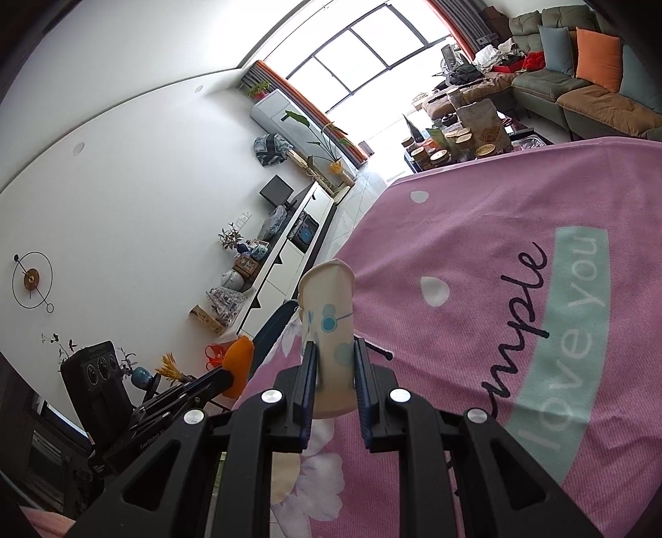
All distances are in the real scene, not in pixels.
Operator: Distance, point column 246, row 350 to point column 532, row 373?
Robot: 23.2 centimetres
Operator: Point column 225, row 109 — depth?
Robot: Approximately 242.1 centimetres.
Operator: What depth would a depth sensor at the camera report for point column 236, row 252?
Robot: 209.1 centimetres.
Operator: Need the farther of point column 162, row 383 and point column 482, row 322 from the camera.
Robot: It would be point column 162, row 383.
